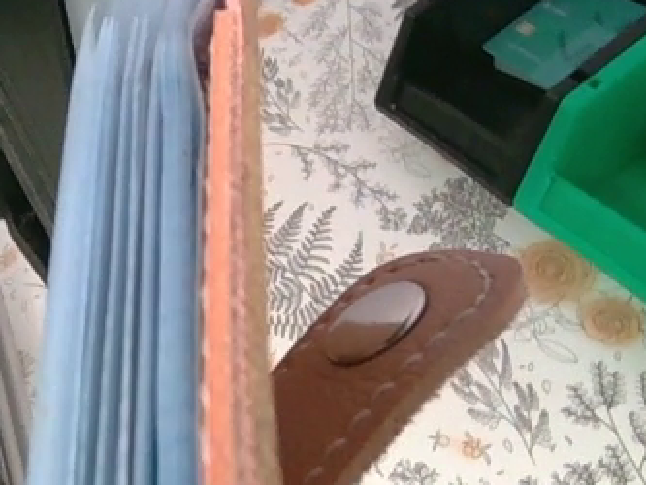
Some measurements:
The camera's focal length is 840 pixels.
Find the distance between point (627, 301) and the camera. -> 47.2cm
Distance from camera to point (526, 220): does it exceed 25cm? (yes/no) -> yes
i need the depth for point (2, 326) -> 57.6cm
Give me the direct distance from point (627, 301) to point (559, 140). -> 9.0cm
